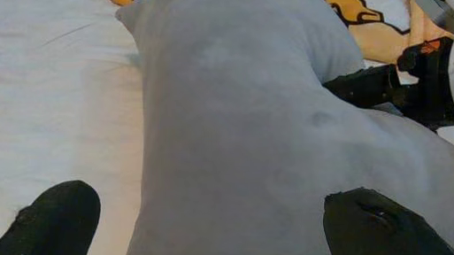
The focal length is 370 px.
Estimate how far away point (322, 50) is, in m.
0.30
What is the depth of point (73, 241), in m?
0.08
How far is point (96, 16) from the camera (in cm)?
64.4
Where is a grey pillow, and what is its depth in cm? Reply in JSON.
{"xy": [249, 142], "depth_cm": 23.1}
